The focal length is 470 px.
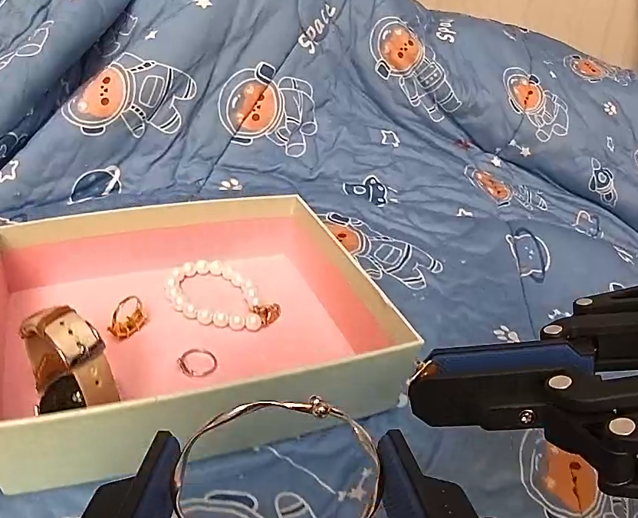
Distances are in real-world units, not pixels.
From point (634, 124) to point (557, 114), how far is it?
17.7 cm

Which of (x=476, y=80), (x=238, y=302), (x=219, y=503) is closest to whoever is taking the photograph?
(x=219, y=503)

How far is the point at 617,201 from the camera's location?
0.55 m

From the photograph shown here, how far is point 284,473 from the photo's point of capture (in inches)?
7.34

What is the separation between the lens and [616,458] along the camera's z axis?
3.44 inches

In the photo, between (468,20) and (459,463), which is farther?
(468,20)

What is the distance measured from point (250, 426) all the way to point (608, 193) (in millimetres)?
578

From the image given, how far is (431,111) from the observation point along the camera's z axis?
0.53 meters

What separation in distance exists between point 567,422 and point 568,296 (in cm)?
30.4

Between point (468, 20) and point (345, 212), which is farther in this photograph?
point (468, 20)

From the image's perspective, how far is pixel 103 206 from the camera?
1.132 feet

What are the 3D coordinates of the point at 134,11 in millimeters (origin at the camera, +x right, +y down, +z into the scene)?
(-179, -260, 408)

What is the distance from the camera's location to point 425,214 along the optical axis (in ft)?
1.42

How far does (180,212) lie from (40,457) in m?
0.17

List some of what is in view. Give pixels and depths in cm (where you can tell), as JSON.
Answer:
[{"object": "box", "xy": [99, 452], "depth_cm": 15.6}, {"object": "bangle", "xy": [274, 483]}, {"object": "quilt", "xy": [430, 146], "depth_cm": 53.7}]

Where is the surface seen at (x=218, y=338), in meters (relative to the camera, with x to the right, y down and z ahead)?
(-0.056, 0.044, 0.255)

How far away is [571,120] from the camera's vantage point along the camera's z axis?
21.55 inches

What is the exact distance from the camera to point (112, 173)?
0.37 m
